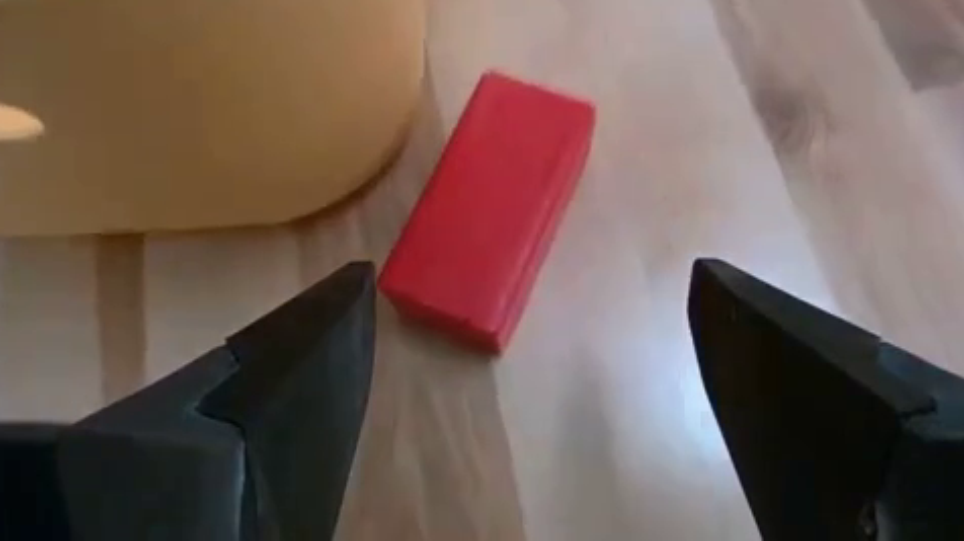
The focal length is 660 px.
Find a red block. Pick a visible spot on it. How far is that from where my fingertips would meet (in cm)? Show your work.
Where the fingertips would meet: at (529, 292), depth ≈ 10.9 cm
Red block: at (468, 254), depth ≈ 14.7 cm
Ahead = object depth - fingertip depth = 14.7 - 10.9 = 3.8 cm
Right of the fingertips ≈ -1.0 cm
Down from the fingertips ≈ -0.2 cm
Total distance = √(ahead² + right² + down²) = √(3.8² + (-1.0)² + (-0.2)²) = 3.9 cm
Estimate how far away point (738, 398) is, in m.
0.089
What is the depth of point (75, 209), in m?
0.148
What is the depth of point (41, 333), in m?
0.181
